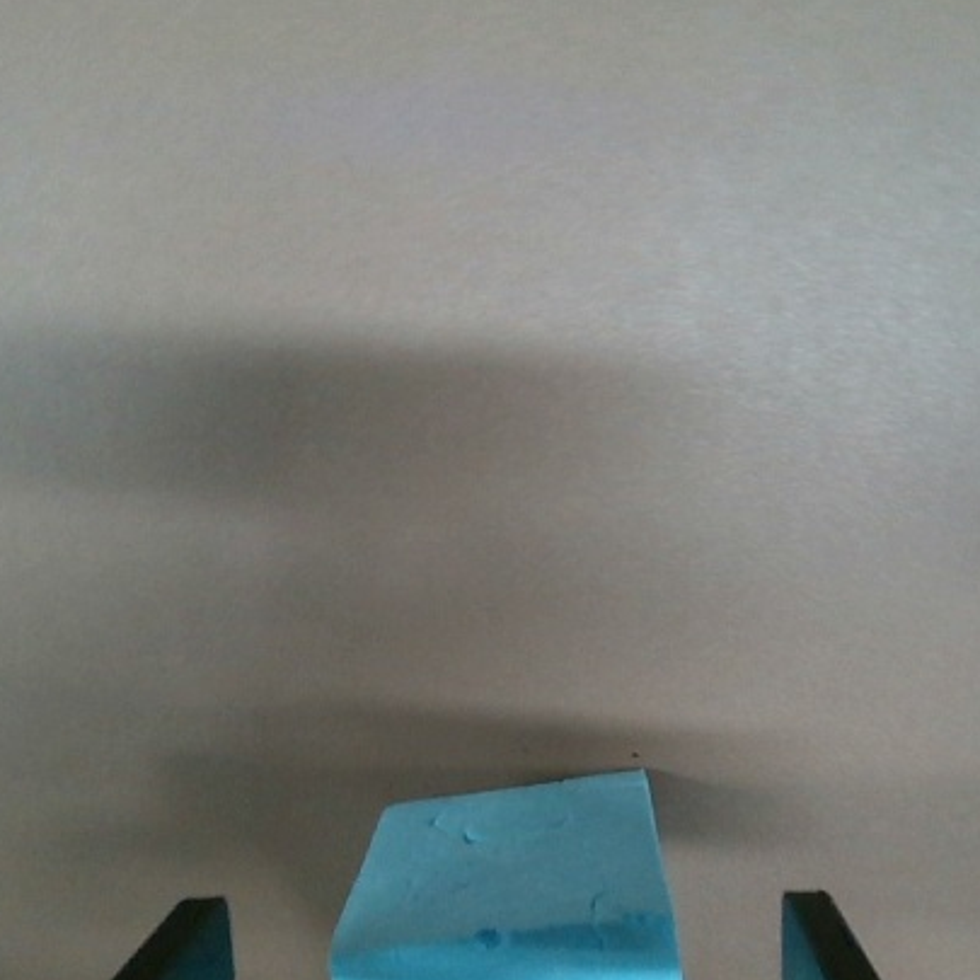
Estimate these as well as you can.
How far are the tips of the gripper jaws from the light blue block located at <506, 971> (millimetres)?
12
